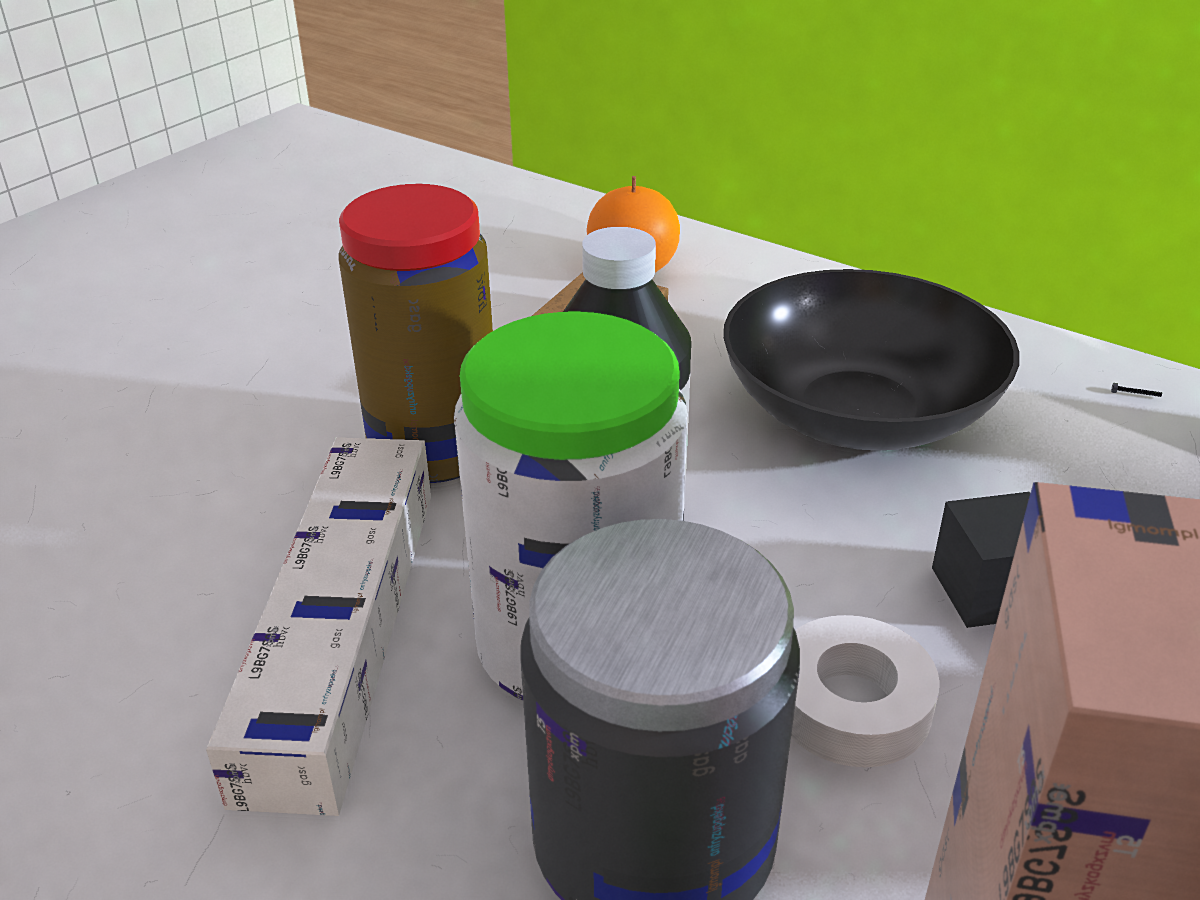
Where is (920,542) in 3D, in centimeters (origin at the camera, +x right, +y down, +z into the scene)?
(15.2, 4.4, 57.4)

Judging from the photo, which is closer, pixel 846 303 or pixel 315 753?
pixel 315 753

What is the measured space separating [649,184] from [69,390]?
0.71 meters

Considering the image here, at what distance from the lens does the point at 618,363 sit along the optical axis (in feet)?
1.44

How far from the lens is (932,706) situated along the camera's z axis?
46.8 centimetres

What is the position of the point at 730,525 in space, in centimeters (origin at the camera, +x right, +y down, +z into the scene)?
(6.3, 3.7, 58.6)

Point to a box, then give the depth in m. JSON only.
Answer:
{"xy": [323, 634], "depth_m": 0.478}

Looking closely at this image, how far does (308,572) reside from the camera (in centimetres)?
50.7

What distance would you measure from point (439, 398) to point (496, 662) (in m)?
0.15

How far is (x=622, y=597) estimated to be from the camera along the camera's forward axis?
1.225 ft

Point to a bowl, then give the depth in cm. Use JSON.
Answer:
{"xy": [869, 357], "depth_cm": 69.5}

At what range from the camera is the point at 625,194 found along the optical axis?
759 millimetres

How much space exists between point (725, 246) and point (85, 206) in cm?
46.4

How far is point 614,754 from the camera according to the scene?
0.35 meters

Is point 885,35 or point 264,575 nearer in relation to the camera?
point 264,575

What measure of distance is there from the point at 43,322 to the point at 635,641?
1.779 ft

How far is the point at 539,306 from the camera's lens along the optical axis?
0.76 metres

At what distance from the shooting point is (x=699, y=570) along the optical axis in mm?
383

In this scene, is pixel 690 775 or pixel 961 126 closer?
pixel 690 775
